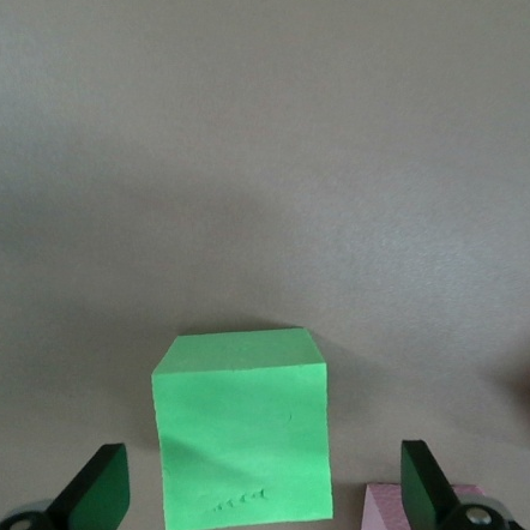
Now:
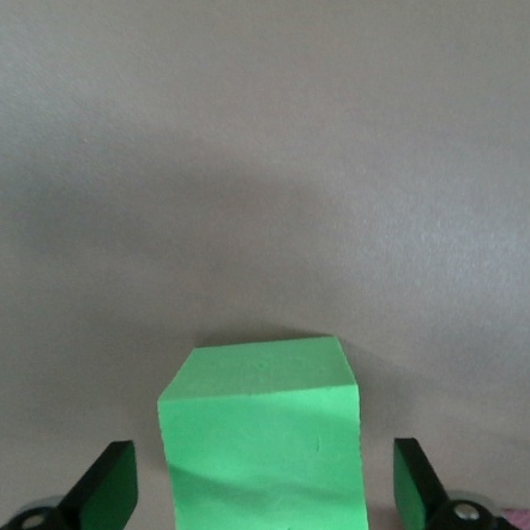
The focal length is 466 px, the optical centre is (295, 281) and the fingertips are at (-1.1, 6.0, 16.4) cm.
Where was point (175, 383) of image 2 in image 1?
[165, 360]
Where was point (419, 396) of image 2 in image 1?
[377, 383]
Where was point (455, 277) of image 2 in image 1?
[410, 279]
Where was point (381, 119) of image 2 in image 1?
[351, 139]
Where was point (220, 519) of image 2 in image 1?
[202, 480]
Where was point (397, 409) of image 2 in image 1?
[357, 394]
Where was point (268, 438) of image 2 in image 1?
[247, 409]
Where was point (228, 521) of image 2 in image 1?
[210, 481]
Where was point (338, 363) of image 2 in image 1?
[309, 348]
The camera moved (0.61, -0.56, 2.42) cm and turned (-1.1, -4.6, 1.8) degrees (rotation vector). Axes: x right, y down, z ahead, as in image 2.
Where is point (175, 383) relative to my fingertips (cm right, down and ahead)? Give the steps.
Same point in image 1: (165, 360)
Lens distortion: small
Without the rotation = (165, 360) rotated by (1.1, 4.6, -1.8) degrees = (207, 353)
Disparity in x = 207 - 175 = 32 px
Pixels from centre = 207 - 295 = -88 px
Depth = (focal length × move right - pixels from centre × move ahead) / disparity = (466 × 0.61 - (-88) × 2.42) / 32 = (284.26 - (-212.96)) / 32 = 497.22 / 32 = 15.5 cm
Right of the camera = (x - centre x) × depth / focal length = (175 - 295) × 15.5 / 466 = -4.0 cm
Down from the camera = (y - centre y) × depth / focal length = (383 - 281) × 15.5 / 466 = 3.4 cm
From the fingertips = (right, down, depth) - fingertips = (-4.0, 3.4, 15.5) - (-1.1, 6.0, 16.4) = (-2.9, -2.6, -0.9) cm
Would the fingertips close on that exact spot? no
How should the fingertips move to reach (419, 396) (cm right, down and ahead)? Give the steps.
Same point in image 1: (377, 383)
Lens distortion: small
Without the rotation = (377, 383) rotated by (1.1, 4.6, -1.8) degrees = (419, 372)
Disparity in y = 372 - 396 = -24 px
Pixels from centre = 372 - 281 = 91 px
Depth = (focal length × move down - pixels from centre × move ahead) / disparity = (466 × (-0.56) - 91 × 2.42) / (-24) = (-260.96 - 220.22) / (-24) = -481.18 / (-24) = 20.0 cm
Right of the camera = (x - centre x) × depth / focal length = (419 - 295) × 20.0 / 466 = 5.3 cm
Down from the camera = (y - centre y) × depth / focal length = (396 - 281) × 20.0 / 466 = 4.9 cm
From the fingertips = (right, down, depth) - fingertips = (5.3, 4.9, 20.0) - (-1.1, 6.0, 16.4) = (6.4, -1.1, 3.6) cm
Would the fingertips close on that exact spot? no
